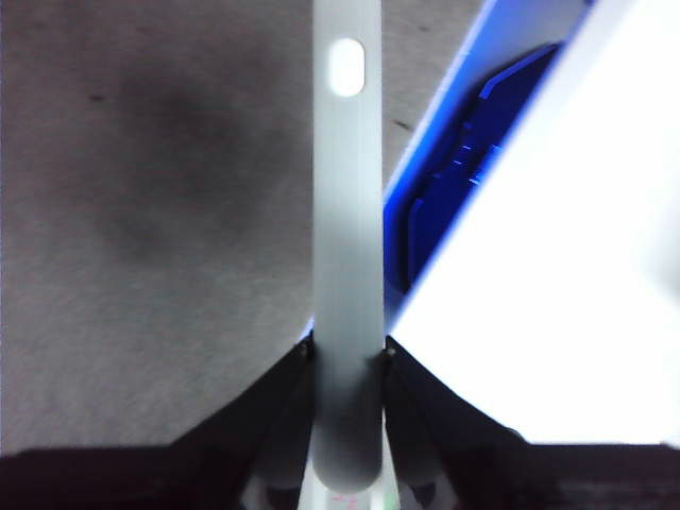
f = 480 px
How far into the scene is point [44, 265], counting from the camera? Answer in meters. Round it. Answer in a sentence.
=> From the lens, point [44, 265] is about 0.26 m away.
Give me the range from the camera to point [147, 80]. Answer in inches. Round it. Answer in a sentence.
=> The depth of point [147, 80] is 10 in.
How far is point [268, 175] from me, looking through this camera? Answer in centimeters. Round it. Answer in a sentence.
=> The distance between the lens and point [268, 175] is 25 cm.
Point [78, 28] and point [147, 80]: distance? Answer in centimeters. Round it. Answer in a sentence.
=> Between point [78, 28] and point [147, 80], the distance is 4 cm.
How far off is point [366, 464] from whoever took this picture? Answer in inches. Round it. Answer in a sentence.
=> From where the picture was taken, point [366, 464] is about 4 in away.
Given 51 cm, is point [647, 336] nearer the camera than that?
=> Yes
